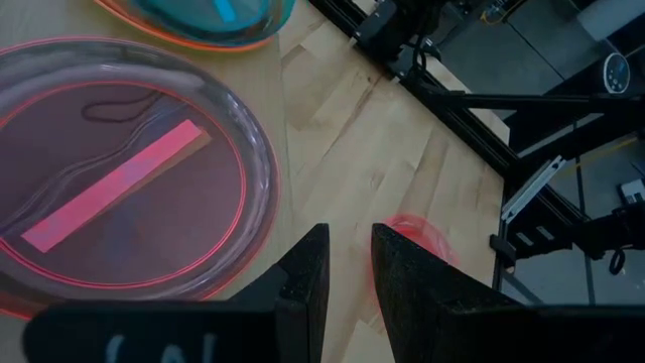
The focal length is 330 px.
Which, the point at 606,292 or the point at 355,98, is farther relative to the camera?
the point at 606,292

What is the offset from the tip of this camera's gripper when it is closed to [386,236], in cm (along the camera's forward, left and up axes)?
(-1.7, -0.7, 0.4)

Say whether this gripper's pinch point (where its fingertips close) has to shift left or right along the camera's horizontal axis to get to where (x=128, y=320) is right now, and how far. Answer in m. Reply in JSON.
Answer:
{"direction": "left", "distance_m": 0.031}

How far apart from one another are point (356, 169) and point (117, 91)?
1.079ft

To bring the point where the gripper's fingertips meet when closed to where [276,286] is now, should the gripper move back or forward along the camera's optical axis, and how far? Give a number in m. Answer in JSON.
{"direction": "back", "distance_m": 0.045}

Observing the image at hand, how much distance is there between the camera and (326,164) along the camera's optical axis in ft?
1.457

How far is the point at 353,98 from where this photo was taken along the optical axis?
534 millimetres

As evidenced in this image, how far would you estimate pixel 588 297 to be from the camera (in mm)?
2281

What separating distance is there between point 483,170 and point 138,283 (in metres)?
0.634

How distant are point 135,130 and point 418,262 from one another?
173 mm

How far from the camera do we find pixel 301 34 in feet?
1.768

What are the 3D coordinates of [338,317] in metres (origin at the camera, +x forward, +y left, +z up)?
(0.360, -0.014, -0.146)

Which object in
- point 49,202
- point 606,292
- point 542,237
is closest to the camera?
point 49,202

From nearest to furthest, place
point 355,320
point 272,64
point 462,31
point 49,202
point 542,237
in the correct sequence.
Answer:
point 49,202 → point 272,64 → point 355,320 → point 542,237 → point 462,31

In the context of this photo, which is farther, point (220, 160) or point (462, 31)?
point (462, 31)

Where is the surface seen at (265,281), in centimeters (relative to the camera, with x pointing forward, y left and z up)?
(6.7, 1.2, -2.0)

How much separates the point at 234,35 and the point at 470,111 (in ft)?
1.823

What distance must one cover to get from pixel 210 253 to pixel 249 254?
0.020m

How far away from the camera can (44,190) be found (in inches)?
5.84

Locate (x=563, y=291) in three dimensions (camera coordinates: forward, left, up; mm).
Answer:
(2164, -1601, -718)

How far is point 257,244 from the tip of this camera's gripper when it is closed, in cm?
8.2

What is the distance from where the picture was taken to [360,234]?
1.392ft

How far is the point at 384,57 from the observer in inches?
23.50

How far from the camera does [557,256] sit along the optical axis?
2.305 metres

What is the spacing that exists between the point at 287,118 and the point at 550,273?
2437 millimetres

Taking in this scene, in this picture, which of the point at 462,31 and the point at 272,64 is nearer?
the point at 272,64

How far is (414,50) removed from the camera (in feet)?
1.961
